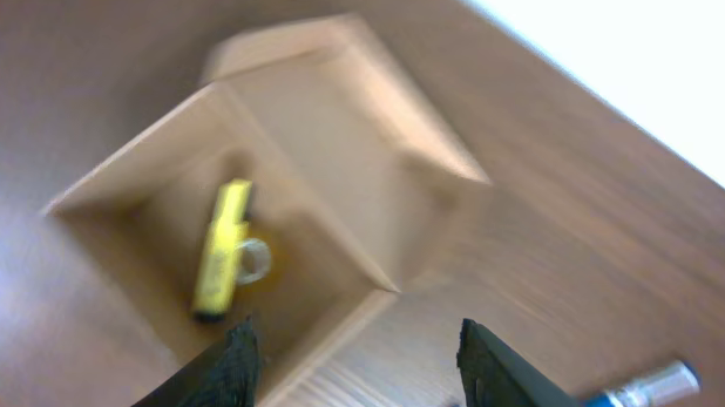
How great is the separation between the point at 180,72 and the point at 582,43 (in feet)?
1.28

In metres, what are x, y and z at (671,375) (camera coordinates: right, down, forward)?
(0.327, 0.182, 0.400)

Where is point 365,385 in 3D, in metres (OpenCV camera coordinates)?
(0.003, 0.170, 0.355)

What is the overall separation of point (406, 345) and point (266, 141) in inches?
9.10

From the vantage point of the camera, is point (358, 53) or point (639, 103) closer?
point (358, 53)

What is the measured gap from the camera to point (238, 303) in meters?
0.34

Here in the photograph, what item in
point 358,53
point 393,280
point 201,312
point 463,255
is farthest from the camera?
point 463,255

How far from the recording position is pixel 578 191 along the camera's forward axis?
1.316 feet

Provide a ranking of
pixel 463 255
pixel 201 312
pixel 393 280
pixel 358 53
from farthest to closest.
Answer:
pixel 463 255
pixel 358 53
pixel 201 312
pixel 393 280

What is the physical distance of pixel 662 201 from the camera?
415mm

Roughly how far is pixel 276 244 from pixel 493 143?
24.0cm

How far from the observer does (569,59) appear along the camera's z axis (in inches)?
15.74

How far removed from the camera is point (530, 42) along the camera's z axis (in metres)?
0.41

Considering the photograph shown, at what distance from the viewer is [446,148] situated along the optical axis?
0.34 metres

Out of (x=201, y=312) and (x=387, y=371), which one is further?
(x=387, y=371)

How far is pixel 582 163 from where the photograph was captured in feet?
1.33

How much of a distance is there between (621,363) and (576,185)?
19.0 cm

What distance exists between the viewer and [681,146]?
0.41 m

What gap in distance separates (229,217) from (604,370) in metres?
0.40

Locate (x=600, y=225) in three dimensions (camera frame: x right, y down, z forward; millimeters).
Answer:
(252, 24, 402)

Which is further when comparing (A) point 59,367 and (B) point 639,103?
(B) point 639,103

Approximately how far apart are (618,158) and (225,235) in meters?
0.41

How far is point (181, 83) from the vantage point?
35.1 centimetres
